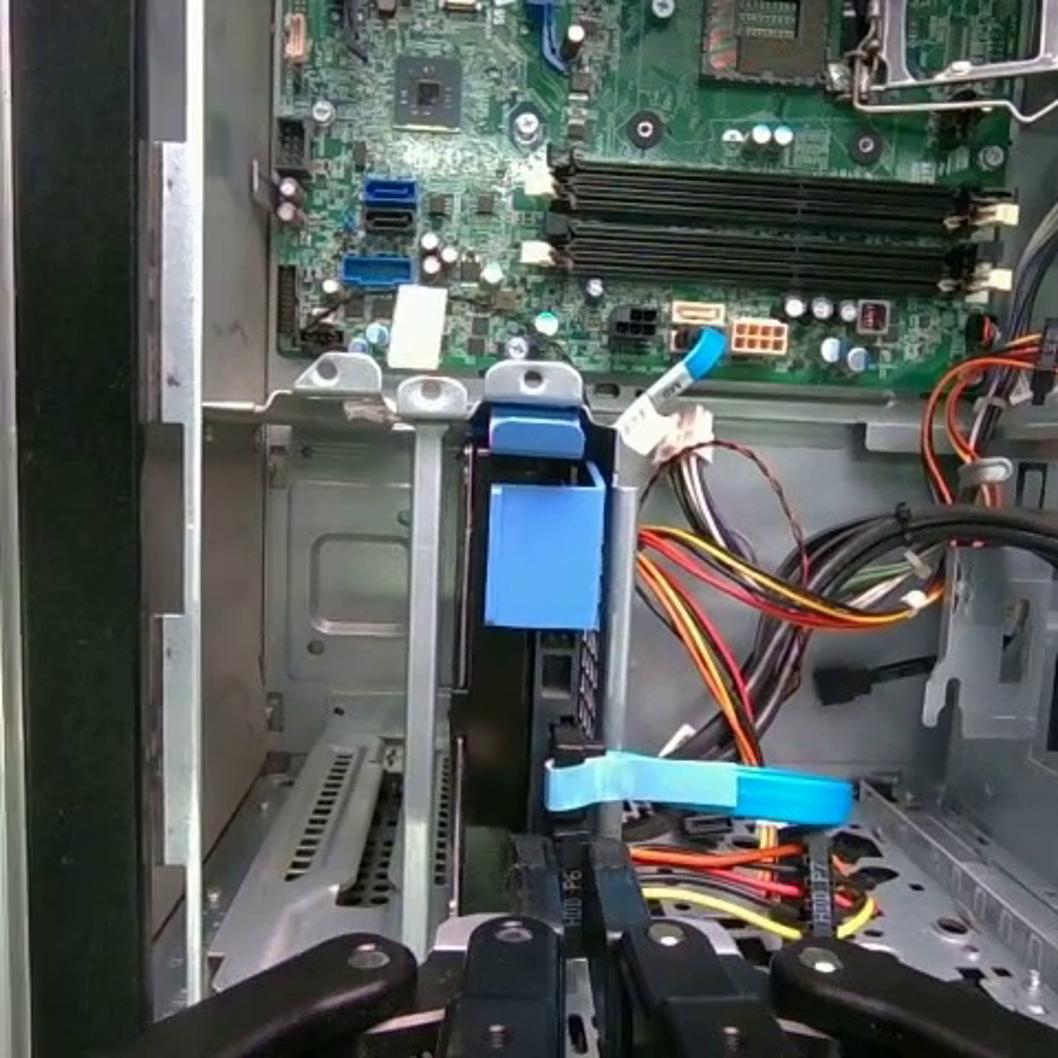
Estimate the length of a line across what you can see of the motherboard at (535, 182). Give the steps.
True span ≈ 23.6 cm
Endpoints: (274, 173), (1008, 199)
Apparent span = sqrt((1008 - 274)^2 + (199 - 173)^2) = 734 px
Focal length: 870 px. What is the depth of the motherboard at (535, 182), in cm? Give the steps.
Distance from the camera = focal length * true span / apparent span = 870 * 23.6 / 734 = 28.0 cm
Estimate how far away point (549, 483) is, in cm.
15.9
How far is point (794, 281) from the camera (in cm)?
28.7
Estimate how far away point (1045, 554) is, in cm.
23.9
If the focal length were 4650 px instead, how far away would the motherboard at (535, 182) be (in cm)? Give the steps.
Distance from the camera = focal length * true span / apparent span = 4650 * 23.6 / 734 = 149.5 cm
